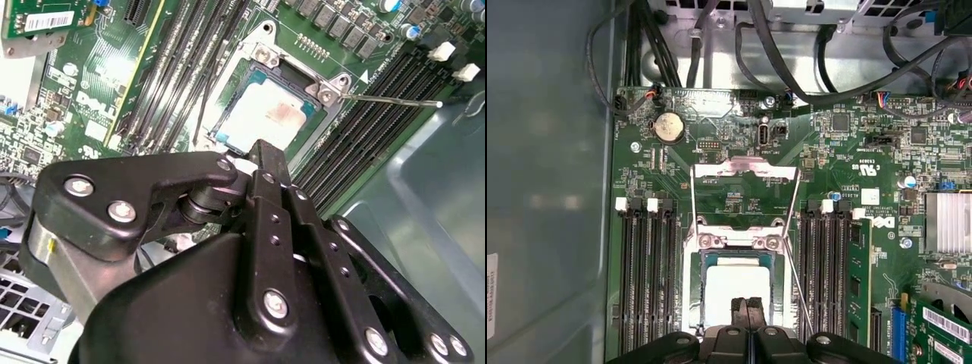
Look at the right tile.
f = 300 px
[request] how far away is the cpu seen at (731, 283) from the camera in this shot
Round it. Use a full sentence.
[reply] The cpu seen at (731, 283) appears at a camera distance of 0.20 metres.
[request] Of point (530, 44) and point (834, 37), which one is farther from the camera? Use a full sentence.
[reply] Depth comparison of point (834, 37) and point (530, 44): the farther is point (834, 37).
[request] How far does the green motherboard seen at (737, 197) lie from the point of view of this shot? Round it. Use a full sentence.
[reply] The green motherboard seen at (737, 197) sits 0.21 metres from the camera.
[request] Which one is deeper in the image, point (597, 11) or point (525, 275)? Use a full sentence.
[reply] In this photo, of point (525, 275) and point (597, 11), the more distant one is point (597, 11).
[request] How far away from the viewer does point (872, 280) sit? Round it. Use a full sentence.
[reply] The z-distance from the camera to point (872, 280) is 0.22 metres.
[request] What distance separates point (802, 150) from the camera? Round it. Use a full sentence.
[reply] The camera sees point (802, 150) at a depth of 0.22 metres.
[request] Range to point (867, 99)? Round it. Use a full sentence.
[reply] The depth of point (867, 99) is 0.22 metres.
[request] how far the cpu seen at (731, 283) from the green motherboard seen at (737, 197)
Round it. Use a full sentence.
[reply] The distance separating the cpu seen at (731, 283) and the green motherboard seen at (737, 197) is roughly 0.06 metres.
